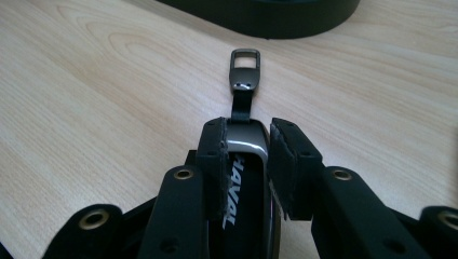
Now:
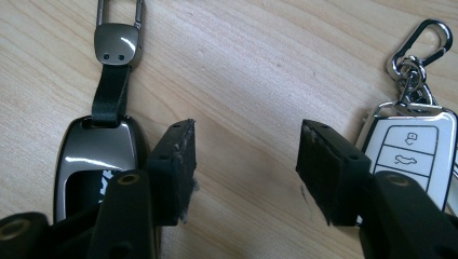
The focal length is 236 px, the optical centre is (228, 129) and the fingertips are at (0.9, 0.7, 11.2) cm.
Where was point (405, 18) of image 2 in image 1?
out of view
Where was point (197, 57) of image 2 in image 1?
[299, 90]
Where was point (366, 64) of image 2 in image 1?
[447, 94]
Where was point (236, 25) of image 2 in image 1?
[327, 71]
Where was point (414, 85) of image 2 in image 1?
out of view
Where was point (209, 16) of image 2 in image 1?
[305, 66]
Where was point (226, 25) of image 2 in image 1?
[319, 71]
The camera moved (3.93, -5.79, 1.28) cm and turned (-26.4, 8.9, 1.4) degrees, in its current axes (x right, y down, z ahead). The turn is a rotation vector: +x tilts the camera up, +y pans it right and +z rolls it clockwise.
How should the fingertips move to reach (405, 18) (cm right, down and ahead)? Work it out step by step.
Same point in image 1: out of view, so can't triangulate
Depth ≈ 13.5 cm
Right of the camera ≈ 10.3 cm
Down from the camera ≈ -6.4 cm
From the fingertips = (right, down, depth) - fingertips = (10.3, -6.4, 13.5) - (0.9, 0.7, 11.2) = (9.4, -7.1, 2.3) cm
If I closed now, would that point be between the fingertips? no
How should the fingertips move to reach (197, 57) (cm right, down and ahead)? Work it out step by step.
Same point in image 1: (299, 90)
Lens distortion: small
Corrected for the turn = (299, 90) rotated by (26.4, -8.9, -1.4) degrees = (268, -39)
Shift in y = -39 - 57 = -96 px
Pixels from centre = -39 - 129 = -168 px
Depth = (focal length * move down - pixels from centre * move ahead) / shift = (236 * (-5.79) - (-168) * 1.28) / (-96) = (-1366.44 - (-215.04)) / (-96) = -1151.4 / (-96) = 12.0 cm
Right of the camera = (x - centre x) * depth / focal length = (197 - 228) * 12.0 / 236 = -1.6 cm
Down from the camera = (y - centre y) * depth / focal length = (57 - 129) * 12.0 / 236 = -3.7 cm
From the fingertips = (right, down, depth) - fingertips = (-1.6, -3.7, 12.0) - (0.9, 0.7, 11.2) = (-2.5, -4.4, 0.8) cm
If I closed now, would that point be between the fingertips? no
